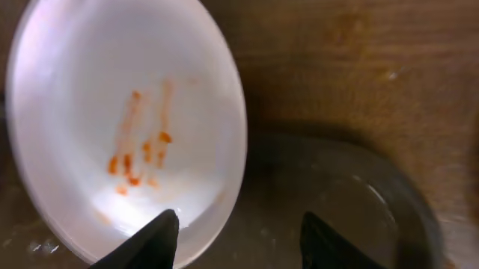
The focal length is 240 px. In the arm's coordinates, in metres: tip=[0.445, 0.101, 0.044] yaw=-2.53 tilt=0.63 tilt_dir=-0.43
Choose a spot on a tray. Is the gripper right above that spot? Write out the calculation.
Tray: at (352, 202)
Where the gripper would land: (268, 201)
Gap right in the image ≈ 0.046 m
Gap up in the image ≈ 0.002 m
Image right, in the arm's axes = (cos(yaw), sin(yaw)) = (cos(-2.53), sin(-2.53)) = (-0.819, -0.574)
Image up, in the arm's axes = (-sin(yaw), cos(yaw)) = (0.574, -0.819)
Move = gap right × image right + gap up × image up = 0.046 × (-0.819, -0.574) + 0.002 × (0.574, -0.819) = (-0.037, -0.028) m
New position = tip + move = (0.445, 0.101) + (-0.037, -0.028) = (0.408, 0.073) m
Distance to move = √((-0.037)² + (-0.028)²) = 0.046 m
Lined up (within 0.02 m)? 0.046 ≥ 0.02, so no
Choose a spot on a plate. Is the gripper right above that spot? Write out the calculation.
Plate: at (128, 128)
Where the gripper would land: (268, 201)
Gap right in the image ≈ -0.087 m
Gap up in the image ≈ 0.044 m
Image right, in the arm's axes = (cos(yaw), sin(yaw)) = (cos(-2.53), sin(-2.53)) = (-0.819, -0.574)
Image up, in the arm's axes = (-sin(yaw), cos(yaw)) = (0.574, -0.819)
Move = gap right × image right + gap up × image up = -0.087 × (-0.819, -0.574) + 0.044 × (0.574, -0.819) = (0.097, 0.014) m
New position = tip + move = (0.445, 0.101) + (0.097, 0.014) = (0.542, 0.115) m
Distance to move = √(0.097² + 0.014²) = 0.098 m
Lined up (within 0.02 m)? 0.098 ≥ 0.02, so no
